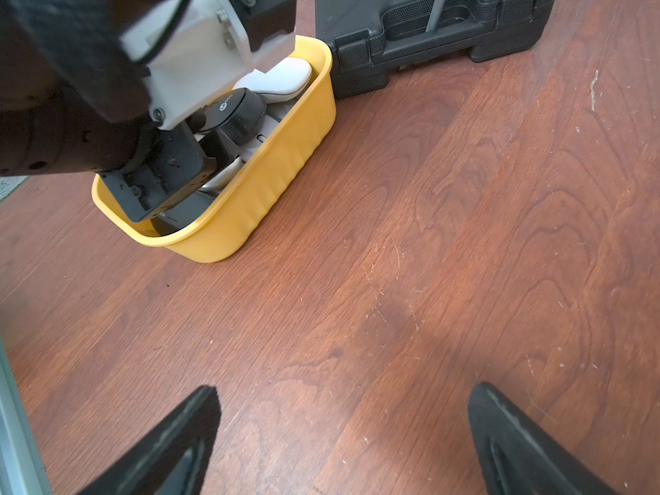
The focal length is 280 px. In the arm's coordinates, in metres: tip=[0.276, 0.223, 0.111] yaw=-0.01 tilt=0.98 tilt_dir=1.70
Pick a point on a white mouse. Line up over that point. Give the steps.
White mouse: pixel (280, 85)
Going straight down, the gripper lands at: (380, 405)
Offset right in the picture ≈ -0.084 m
Offset up in the picture ≈ 0.275 m
Picture right, in the arm's axes = (cos(yaw), sin(yaw)) = (cos(-0.01), sin(-0.01)) = (1.000, -0.010)
Picture up, in the arm's axes = (-sin(yaw), cos(yaw)) = (0.010, 1.000)
Move = offset right × picture right + offset up × picture up = -0.084 × (1.000, -0.010) + 0.275 × (0.010, 1.000) = (-0.081, 0.276) m
Goal = tip + move = (0.276, 0.223) + (-0.081, 0.276) = (0.195, 0.499) m
Length of the move = √((-0.081)² + 0.276²) = 0.288 m
Lined up already (within 0.02 m)? 0.288 ≥ 0.02, so no
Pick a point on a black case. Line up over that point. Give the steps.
Black case: pixel (376, 38)
Going straight down, the gripper lands at: (380, 405)
Offset right in the picture ≈ 0.020 m
Offset up in the picture ≈ 0.302 m
Picture right, in the arm's axes = (cos(yaw), sin(yaw)) = (cos(-0.01), sin(-0.01)) = (1.000, -0.010)
Picture up, in the arm's axes = (-sin(yaw), cos(yaw)) = (0.010, 1.000)
Move = offset right × picture right + offset up × picture up = 0.020 × (1.000, -0.010) + 0.302 × (0.010, 1.000) = (0.023, 0.302) m
Goal = tip + move = (0.276, 0.223) + (0.023, 0.302) = (0.299, 0.525) m
Length of the move = √(0.023² + 0.302²) = 0.303 m
Lined up already (within 0.02 m)? 0.303 ≥ 0.02, so no
